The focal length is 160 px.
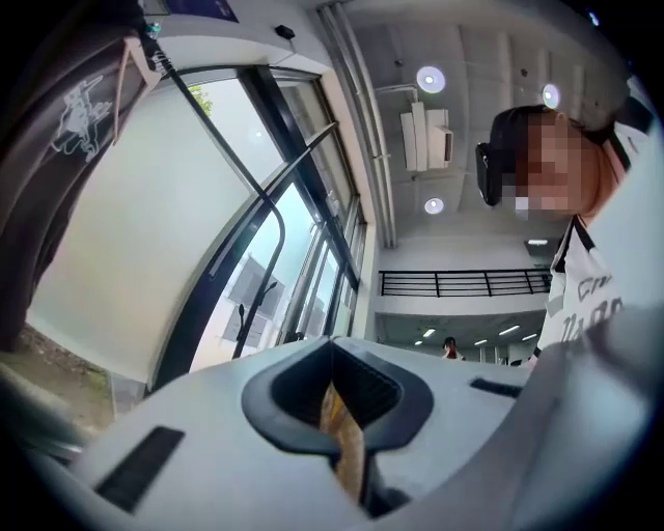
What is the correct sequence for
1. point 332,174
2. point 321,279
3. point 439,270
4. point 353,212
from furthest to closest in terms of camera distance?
1. point 439,270
2. point 353,212
3. point 332,174
4. point 321,279

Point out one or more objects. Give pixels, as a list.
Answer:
- cloth [344, 441]

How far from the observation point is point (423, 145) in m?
2.77

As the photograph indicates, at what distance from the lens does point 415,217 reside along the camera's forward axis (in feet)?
17.45

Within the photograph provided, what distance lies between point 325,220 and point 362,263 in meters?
1.96

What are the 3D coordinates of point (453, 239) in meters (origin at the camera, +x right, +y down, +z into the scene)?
(4.025, -0.682, 4.304)

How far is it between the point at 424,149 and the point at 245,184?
3.93 m

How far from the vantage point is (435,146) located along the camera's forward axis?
8.867ft

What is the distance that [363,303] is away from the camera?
3.00 m

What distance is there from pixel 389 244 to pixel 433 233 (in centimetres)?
156.7

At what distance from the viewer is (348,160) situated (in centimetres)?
300.0

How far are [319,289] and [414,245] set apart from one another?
13.869 feet

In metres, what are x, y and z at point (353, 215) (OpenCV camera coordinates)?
(0.480, -0.948, 3.208)

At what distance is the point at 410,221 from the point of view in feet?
17.40

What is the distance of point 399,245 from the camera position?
16.316 ft

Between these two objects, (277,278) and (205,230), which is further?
(277,278)

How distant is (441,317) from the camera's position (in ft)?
11.18

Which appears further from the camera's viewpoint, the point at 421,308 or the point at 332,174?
the point at 421,308
